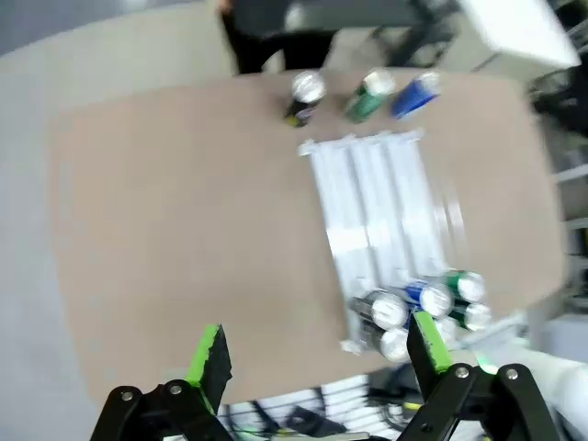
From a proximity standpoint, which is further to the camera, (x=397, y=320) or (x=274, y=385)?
(x=274, y=385)

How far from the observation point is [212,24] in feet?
4.825

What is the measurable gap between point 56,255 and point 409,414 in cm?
86.6

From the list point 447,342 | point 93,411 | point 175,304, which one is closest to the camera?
point 447,342

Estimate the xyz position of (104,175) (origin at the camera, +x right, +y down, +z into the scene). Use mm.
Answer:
(-338, -90, 526)

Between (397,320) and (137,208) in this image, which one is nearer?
(397,320)

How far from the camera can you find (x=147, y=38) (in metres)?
1.396

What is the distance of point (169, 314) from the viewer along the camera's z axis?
52.7cm

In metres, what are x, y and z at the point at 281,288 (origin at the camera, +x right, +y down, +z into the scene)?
(-0.020, 0.108, 0.562)

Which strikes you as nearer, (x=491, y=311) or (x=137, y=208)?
(x=137, y=208)

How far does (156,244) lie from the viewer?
1.749ft

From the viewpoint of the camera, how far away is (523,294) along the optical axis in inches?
25.85

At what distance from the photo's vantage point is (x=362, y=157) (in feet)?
1.997

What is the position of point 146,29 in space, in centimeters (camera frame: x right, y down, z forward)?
(-76.0, -101.1, 139.9)

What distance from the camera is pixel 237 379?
0.536m

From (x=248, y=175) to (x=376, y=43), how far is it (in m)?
1.489

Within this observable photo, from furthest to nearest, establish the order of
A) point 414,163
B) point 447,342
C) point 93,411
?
point 93,411 > point 414,163 > point 447,342

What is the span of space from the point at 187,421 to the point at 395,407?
78.7 cm

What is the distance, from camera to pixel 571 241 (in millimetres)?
1732

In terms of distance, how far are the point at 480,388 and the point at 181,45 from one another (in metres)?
1.749

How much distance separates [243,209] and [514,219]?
62.4cm

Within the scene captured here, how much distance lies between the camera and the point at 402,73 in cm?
65.7

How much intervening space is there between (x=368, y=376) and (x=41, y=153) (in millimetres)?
1667
